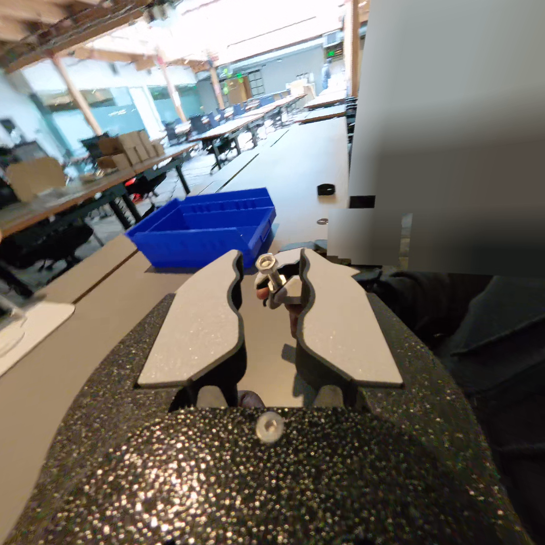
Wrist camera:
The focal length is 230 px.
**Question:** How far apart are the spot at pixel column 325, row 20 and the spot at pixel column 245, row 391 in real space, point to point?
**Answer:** Just about 7.13 m.

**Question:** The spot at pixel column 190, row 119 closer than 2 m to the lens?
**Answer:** No

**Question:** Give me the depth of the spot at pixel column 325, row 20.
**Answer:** The depth is 4.77 m.

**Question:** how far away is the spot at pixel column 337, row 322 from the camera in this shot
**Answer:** The depth is 0.08 m.

